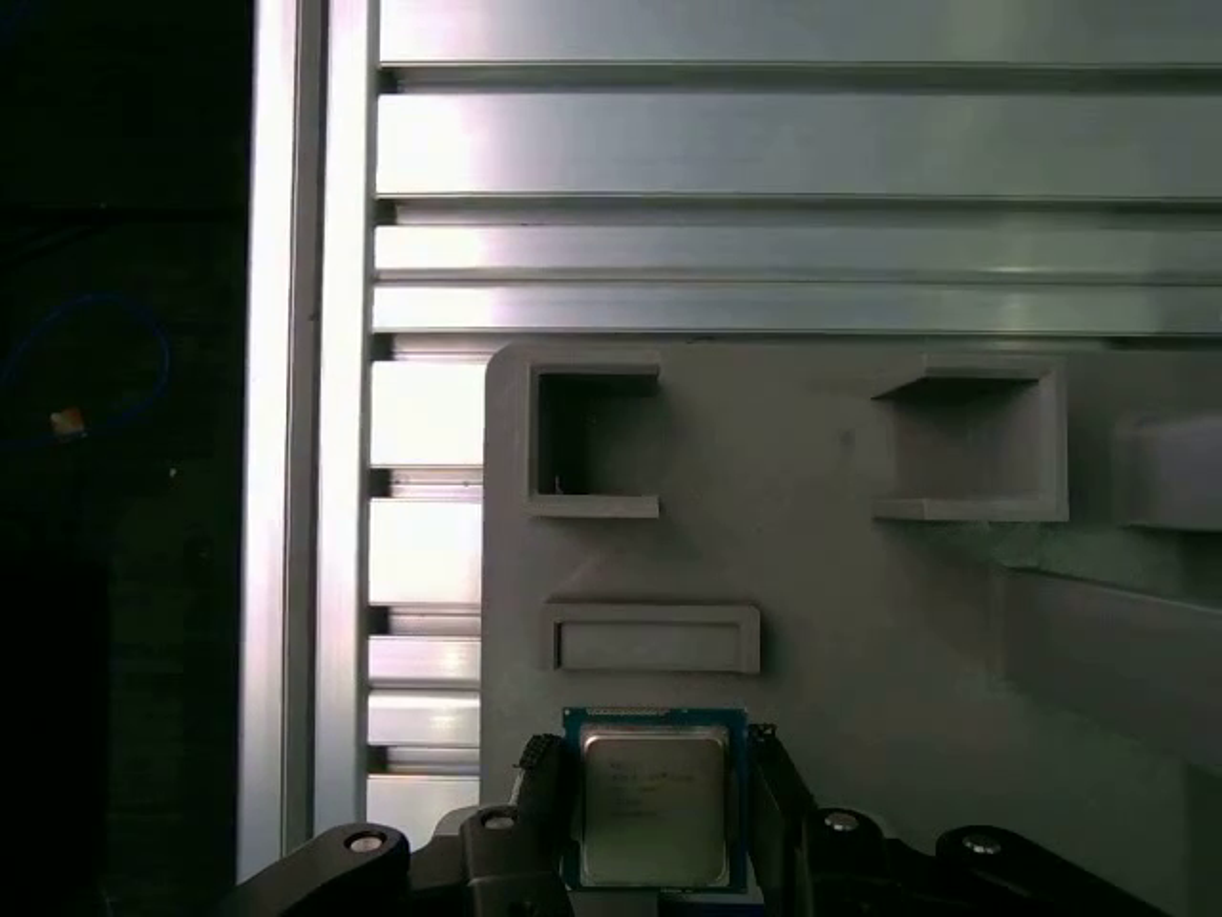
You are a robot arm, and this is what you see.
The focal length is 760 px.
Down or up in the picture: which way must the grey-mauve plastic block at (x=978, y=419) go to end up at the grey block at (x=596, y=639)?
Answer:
Down.
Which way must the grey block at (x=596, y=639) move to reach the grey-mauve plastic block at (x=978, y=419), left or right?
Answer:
Right.
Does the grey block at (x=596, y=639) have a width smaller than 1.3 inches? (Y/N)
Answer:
Y.
